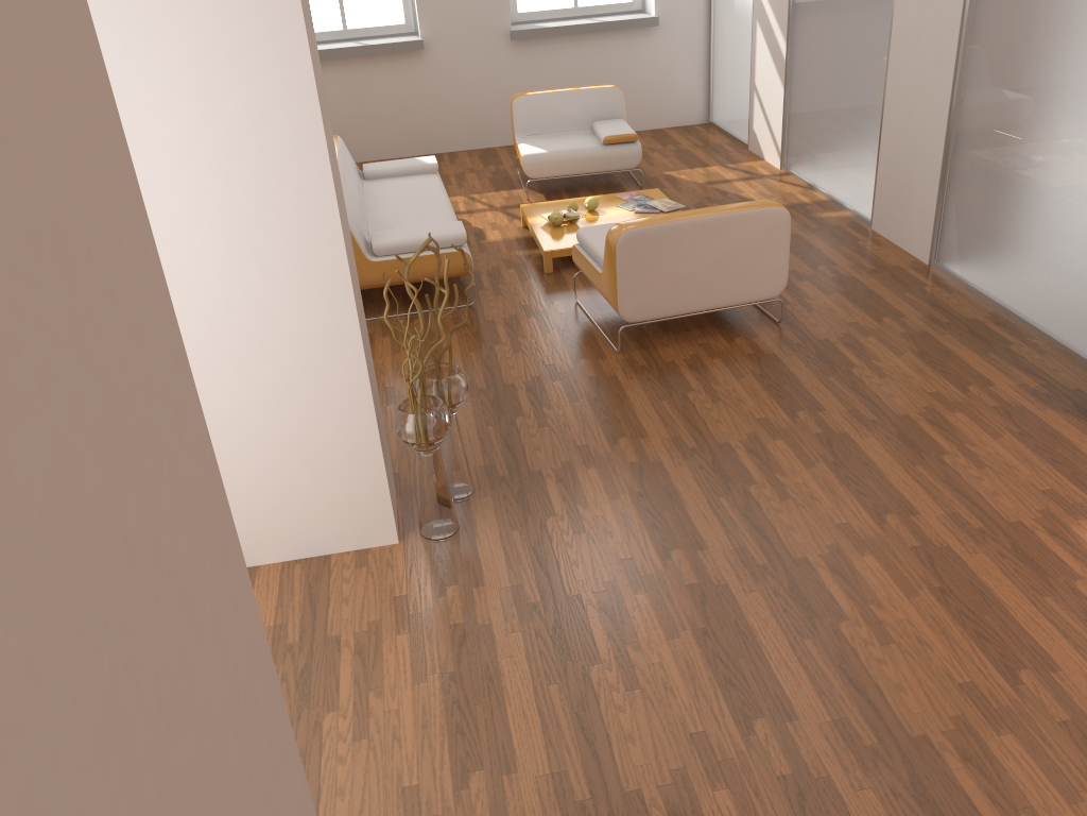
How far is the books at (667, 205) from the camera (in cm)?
632.3
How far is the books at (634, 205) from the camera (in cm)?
641.0
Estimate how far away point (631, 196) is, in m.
6.557
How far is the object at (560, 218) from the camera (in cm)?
617.8
